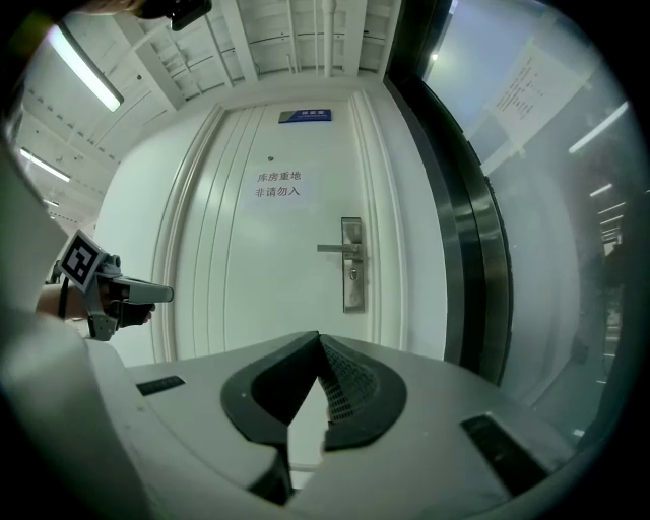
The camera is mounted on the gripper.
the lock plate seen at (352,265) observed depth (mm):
521
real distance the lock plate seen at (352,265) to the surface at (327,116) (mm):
830
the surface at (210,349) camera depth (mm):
461
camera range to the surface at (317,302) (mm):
505
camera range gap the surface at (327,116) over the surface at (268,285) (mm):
160
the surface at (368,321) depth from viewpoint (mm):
488
